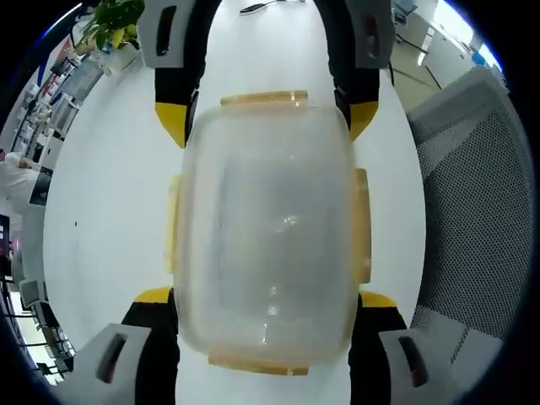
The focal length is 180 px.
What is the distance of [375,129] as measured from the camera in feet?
0.559

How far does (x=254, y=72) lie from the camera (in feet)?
0.691

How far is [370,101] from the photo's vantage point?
80 mm

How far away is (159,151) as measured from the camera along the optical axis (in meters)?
0.204

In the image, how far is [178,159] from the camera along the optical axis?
0.641 feet

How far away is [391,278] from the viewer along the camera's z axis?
0.139 m

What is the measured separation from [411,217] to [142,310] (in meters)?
0.237

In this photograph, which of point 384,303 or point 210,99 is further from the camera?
point 210,99

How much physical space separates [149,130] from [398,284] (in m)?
0.390

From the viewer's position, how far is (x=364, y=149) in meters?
0.168

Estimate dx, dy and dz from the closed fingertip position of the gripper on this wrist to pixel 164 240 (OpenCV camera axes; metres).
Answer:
(-0.116, -0.014, 0.054)

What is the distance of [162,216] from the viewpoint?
184 millimetres

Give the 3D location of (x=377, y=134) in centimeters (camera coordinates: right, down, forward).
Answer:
(13.0, -8.8, 16.9)

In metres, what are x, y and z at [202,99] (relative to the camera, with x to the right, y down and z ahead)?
(-0.093, -0.157, 0.212)

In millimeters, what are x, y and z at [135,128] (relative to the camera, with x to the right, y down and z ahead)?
(-233, -141, 228)

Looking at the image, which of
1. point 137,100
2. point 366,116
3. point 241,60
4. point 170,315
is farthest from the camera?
point 137,100

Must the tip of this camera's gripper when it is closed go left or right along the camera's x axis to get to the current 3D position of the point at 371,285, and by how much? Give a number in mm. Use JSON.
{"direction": "right", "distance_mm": 104}

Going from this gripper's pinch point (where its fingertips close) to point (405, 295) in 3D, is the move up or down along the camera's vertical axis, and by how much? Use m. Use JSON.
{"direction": "down", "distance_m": 0.043}

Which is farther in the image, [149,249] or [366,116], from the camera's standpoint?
[149,249]

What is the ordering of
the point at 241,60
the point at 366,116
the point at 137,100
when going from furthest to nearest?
1. the point at 137,100
2. the point at 241,60
3. the point at 366,116

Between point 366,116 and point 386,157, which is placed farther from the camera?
point 386,157

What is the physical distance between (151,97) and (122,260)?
29.5cm

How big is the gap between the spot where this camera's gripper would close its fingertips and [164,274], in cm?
12.6

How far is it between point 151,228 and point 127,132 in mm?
204

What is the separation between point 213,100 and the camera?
0.683ft

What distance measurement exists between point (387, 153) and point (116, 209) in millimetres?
373
